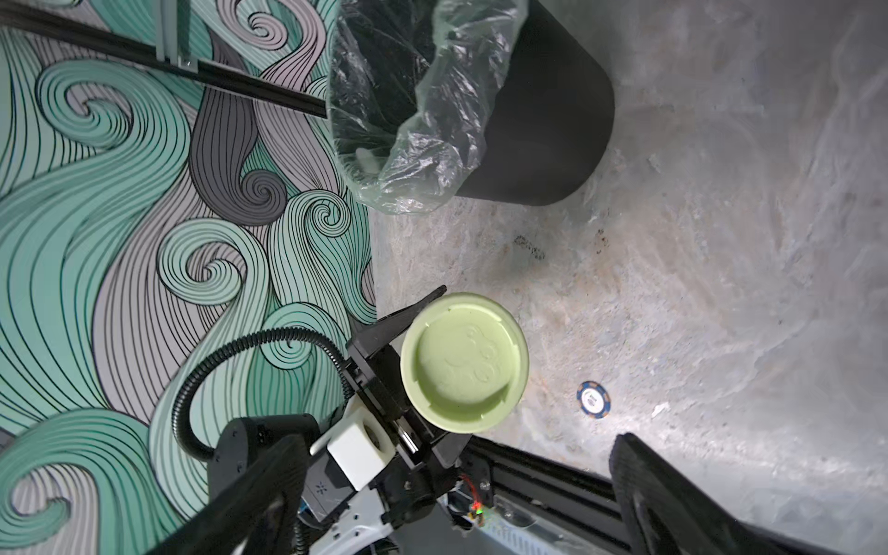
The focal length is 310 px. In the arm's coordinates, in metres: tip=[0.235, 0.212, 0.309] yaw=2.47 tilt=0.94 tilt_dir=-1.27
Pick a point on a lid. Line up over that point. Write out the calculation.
Lid: at (464, 353)
Where the gripper would land: (696, 333)
Gap right in the picture ≈ -0.068 m
Gap up in the picture ≈ 0.006 m, after correcting for the viewing angle (in raw pixels, the point is below the landing spot)
Picture right, in the arm's axes = (cos(yaw), sin(yaw)) = (cos(2.47), sin(2.47)) = (-0.783, 0.622)
Picture up, in the arm's axes = (-sin(yaw), cos(yaw)) = (-0.622, -0.783)
Move = gap right · picture right + gap up · picture up = -0.068 · (-0.783, 0.622) + 0.006 · (-0.622, -0.783) = (0.050, -0.047) m
New position = tip + move = (0.235, 0.212) + (0.050, -0.047) = (0.285, 0.165) m
Length of the move = √(0.050² + (-0.047)²) = 0.069 m
Lined up before the move (within 0.02 m)? 0.069 ≥ 0.02, so no
